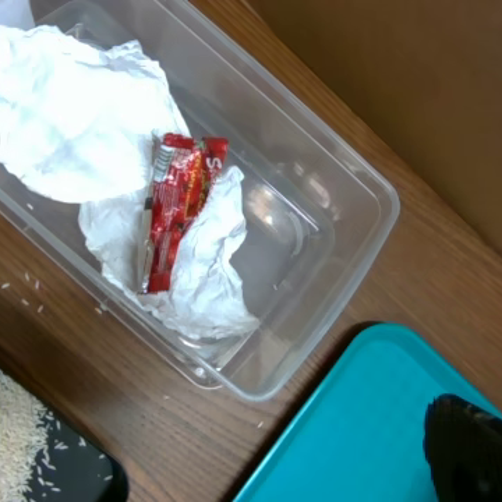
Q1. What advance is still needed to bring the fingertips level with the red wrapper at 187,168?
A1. about 28.5 centimeters

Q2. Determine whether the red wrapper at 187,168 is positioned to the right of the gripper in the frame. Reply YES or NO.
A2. NO

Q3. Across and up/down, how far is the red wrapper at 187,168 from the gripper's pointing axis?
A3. left by 2.0 centimeters; down by 2.7 centimeters

